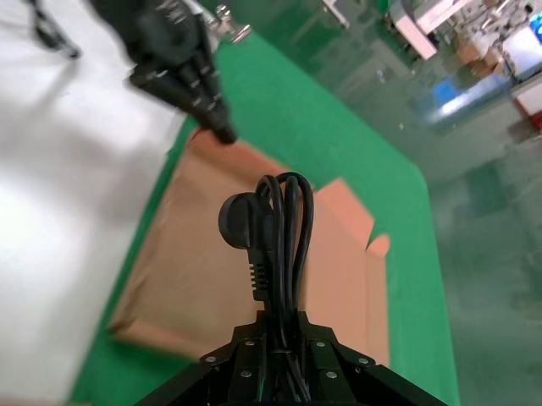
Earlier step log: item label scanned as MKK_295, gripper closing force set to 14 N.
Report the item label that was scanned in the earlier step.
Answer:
The scanned item label was MKK_295.
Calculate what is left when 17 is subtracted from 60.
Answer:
Subtracting 17 from 60 leaves 43.
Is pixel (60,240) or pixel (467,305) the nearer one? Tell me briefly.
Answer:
Looks like pixel (60,240).
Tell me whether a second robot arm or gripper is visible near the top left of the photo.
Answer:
Yes, it is.
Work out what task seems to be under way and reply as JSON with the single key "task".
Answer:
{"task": "packing a bundled power cord into an open cardboard box"}
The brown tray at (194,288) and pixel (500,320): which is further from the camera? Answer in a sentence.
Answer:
That would be pixel (500,320).
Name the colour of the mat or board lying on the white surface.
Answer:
Green
